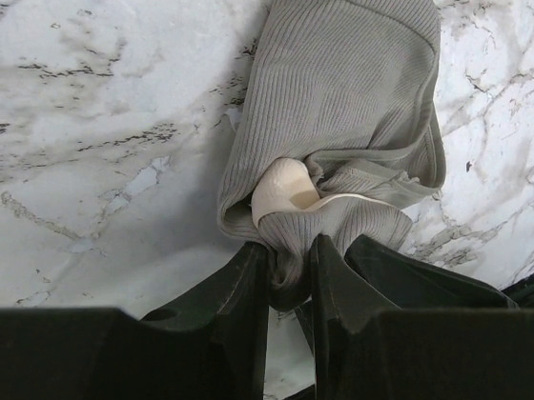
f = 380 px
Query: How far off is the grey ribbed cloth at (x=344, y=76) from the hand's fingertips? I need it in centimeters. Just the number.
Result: 7.0
